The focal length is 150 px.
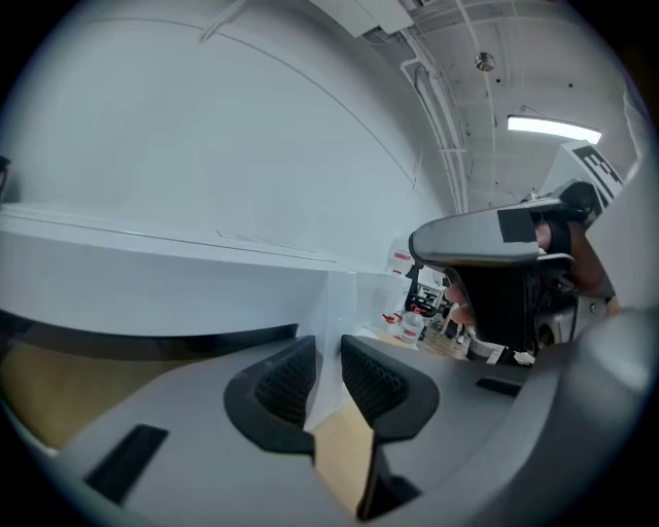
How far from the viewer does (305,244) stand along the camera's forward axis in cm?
114.7

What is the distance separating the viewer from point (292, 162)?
0.909 m

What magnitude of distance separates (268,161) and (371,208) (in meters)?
1.107

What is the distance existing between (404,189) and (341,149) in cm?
128.8

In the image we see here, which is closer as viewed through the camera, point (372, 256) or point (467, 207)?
point (372, 256)

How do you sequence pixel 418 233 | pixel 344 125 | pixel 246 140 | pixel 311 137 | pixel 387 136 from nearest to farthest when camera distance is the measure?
pixel 418 233 → pixel 246 140 → pixel 311 137 → pixel 344 125 → pixel 387 136

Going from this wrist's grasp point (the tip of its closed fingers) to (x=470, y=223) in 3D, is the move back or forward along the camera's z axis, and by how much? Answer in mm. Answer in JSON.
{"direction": "back", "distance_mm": 42}

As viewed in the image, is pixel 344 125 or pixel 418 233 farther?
pixel 344 125

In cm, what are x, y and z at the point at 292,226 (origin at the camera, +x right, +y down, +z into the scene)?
(-24.1, -23.1, 104.1)

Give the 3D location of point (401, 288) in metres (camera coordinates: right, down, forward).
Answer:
(0.952, 0.369, 1.912)

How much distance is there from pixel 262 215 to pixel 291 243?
0.281m

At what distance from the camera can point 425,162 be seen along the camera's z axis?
2325mm

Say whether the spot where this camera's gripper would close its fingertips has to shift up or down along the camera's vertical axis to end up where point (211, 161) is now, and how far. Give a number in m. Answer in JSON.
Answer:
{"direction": "up", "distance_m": 0.570}

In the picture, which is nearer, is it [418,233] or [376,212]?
[418,233]

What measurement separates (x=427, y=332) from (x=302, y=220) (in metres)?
2.771

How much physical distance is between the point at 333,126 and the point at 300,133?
0.336 metres

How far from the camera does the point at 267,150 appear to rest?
0.784 meters

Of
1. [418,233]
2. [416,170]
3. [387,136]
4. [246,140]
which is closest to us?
[418,233]

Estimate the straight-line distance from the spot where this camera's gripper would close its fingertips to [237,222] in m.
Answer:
0.904

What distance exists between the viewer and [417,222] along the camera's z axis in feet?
8.436

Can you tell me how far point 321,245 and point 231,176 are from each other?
799mm

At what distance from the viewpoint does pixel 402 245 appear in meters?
2.006

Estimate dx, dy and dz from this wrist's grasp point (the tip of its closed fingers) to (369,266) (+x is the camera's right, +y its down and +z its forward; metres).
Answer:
(0.475, 0.012, 1.693)

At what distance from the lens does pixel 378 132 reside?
1.352 meters

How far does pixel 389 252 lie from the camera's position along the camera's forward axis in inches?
82.16

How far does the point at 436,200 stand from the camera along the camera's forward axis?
3064 mm

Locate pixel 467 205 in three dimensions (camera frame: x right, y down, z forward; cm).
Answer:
(374.6, -148.4, 322.3)
